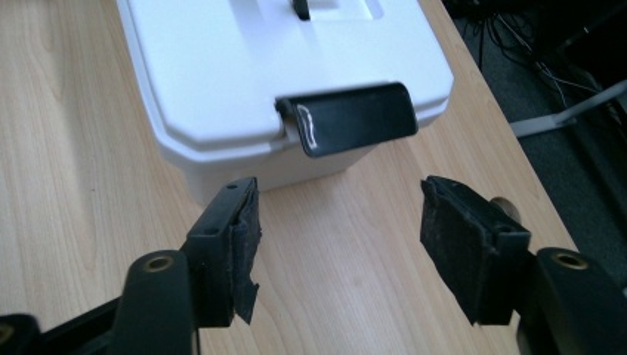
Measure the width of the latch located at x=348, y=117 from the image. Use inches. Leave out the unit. 1.2
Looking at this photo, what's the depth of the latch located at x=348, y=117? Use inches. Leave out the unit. 6.2
